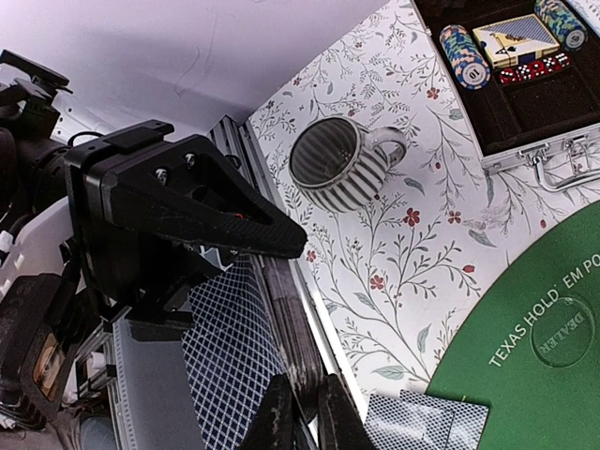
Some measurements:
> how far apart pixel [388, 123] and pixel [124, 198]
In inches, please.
13.5 inches.
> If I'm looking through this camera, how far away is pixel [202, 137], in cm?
14.7 centimetres.
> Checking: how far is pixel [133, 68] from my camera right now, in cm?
47.3 centimetres.
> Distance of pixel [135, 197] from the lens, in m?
0.103 metres.
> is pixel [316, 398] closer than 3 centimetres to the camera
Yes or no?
No.
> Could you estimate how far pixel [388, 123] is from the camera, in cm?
37.5 centimetres.
